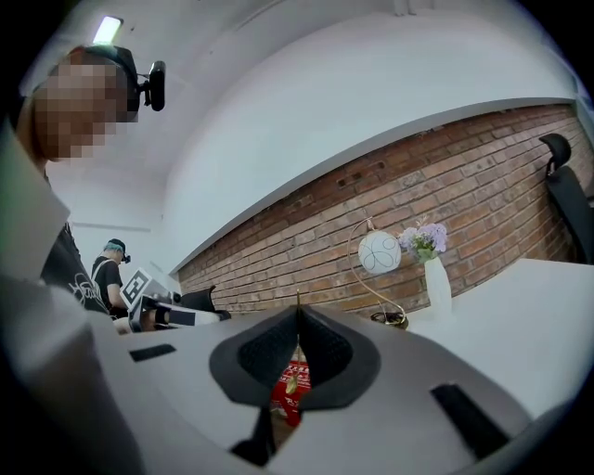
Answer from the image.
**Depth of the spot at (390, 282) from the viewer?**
Roughly 494 millimetres

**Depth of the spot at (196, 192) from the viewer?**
Roughly 1079 millimetres

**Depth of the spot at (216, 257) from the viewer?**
Roughly 1086 millimetres

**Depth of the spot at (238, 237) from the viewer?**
Roughly 949 millimetres

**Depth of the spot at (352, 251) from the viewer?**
Roughly 580 millimetres

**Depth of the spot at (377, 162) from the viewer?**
Roughly 537 millimetres

